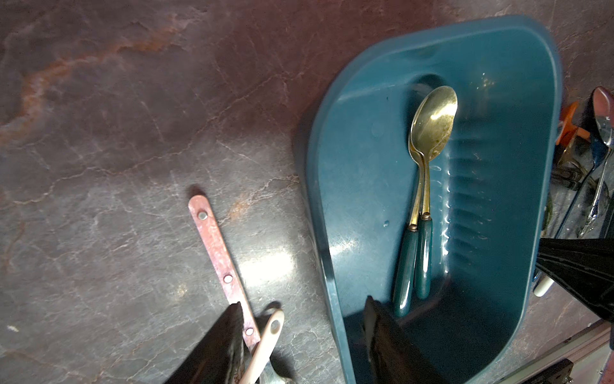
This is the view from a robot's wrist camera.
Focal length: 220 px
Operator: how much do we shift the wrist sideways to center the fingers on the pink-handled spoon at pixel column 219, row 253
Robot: Just about 2.2 inches left.
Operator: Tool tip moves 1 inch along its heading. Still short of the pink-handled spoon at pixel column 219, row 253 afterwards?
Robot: Yes
